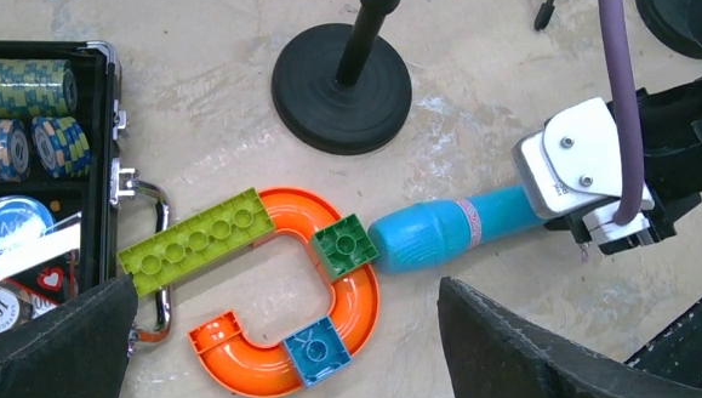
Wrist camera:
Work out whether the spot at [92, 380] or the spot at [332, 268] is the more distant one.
spot at [332, 268]
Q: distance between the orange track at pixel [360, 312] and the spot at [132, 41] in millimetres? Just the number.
263
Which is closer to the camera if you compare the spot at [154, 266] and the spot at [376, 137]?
spot at [154, 266]
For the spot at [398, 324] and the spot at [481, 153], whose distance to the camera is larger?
spot at [481, 153]
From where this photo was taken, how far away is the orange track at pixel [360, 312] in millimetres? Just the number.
348
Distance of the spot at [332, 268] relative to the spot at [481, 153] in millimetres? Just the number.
171
